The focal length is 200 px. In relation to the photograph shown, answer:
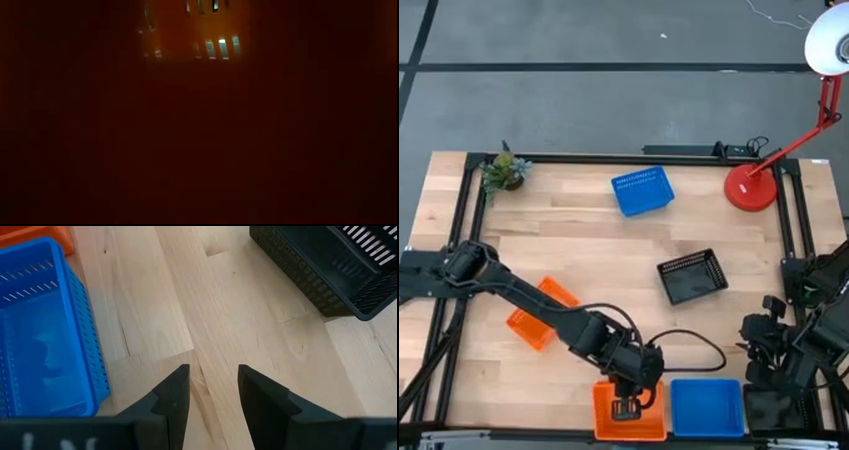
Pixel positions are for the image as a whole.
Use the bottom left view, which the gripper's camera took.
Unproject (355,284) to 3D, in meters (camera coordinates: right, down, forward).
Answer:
(0.179, -0.062, 0.225)

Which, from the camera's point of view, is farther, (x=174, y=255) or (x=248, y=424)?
(x=174, y=255)

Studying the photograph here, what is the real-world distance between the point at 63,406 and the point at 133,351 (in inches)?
3.47

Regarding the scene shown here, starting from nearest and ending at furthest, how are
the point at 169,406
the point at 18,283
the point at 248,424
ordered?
the point at 169,406 → the point at 248,424 → the point at 18,283

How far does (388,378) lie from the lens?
206 millimetres

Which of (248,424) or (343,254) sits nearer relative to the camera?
(248,424)

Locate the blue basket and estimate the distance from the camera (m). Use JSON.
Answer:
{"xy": [37, 338], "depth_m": 0.217}

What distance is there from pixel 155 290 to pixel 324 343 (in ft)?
0.636

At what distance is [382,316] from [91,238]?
0.344m

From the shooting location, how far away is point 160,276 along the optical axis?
0.231 m

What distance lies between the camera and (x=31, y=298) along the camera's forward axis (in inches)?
8.77

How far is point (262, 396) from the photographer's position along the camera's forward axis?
0.244 feet

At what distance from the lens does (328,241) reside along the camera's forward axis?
9.26 inches

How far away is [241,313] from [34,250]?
0.201 metres

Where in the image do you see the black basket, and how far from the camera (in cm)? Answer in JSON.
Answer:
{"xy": [335, 263], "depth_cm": 23.0}

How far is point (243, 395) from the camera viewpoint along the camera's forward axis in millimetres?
95

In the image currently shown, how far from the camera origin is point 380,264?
22.2 cm

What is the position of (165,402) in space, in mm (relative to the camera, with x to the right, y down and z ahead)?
(-10, 20, 64)

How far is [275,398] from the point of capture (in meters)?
0.067
